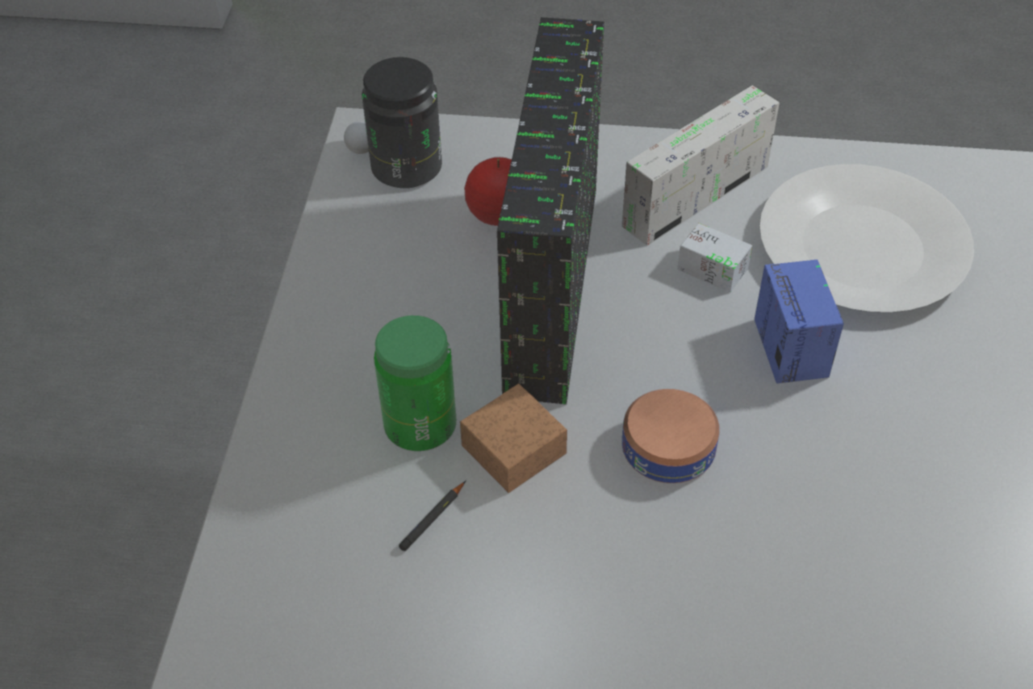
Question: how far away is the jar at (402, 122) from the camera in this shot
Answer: 4.3 ft.

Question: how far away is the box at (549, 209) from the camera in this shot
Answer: 3.5 ft.

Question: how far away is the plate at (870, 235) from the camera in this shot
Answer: 4.4 ft.

